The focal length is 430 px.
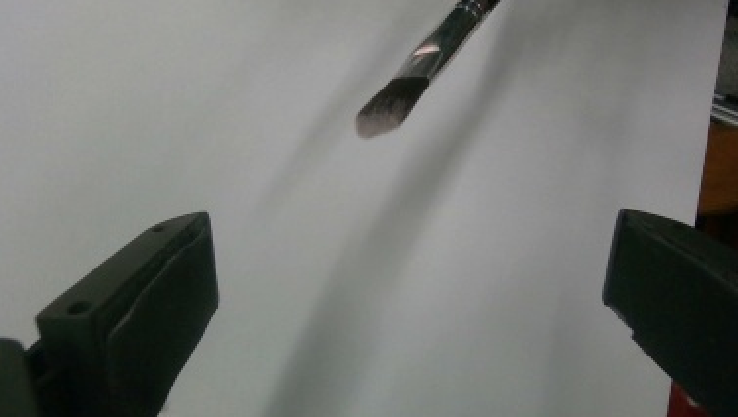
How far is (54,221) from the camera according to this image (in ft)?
0.561

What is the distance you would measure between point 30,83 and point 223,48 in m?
0.090

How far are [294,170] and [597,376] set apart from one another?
0.148m

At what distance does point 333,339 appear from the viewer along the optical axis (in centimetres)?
16.1

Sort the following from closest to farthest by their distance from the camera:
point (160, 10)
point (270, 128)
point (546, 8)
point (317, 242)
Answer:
point (317, 242)
point (270, 128)
point (160, 10)
point (546, 8)

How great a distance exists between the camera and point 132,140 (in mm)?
191

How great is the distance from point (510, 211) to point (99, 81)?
0.204 meters

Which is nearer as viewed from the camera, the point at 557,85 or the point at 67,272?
the point at 67,272

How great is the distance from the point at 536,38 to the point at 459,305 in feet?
0.549

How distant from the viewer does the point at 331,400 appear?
15.2 centimetres

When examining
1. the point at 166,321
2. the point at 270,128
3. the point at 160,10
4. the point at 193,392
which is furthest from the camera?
the point at 160,10

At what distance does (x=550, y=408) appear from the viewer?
0.157 metres

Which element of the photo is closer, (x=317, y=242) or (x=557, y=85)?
(x=317, y=242)

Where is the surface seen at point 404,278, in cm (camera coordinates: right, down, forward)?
(1.4, 2.8, 17.4)

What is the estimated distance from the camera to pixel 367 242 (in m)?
0.179

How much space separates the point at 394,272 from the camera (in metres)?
0.175

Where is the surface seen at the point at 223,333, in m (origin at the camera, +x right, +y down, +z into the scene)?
(-0.054, 0.046, 0.158)

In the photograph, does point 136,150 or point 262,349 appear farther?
point 136,150

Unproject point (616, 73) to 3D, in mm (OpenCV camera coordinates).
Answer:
(139, -76, 237)

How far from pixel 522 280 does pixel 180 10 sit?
222mm

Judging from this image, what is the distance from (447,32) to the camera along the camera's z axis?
144 millimetres

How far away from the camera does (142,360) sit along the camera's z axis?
0.066 m

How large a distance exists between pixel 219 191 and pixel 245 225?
20 millimetres
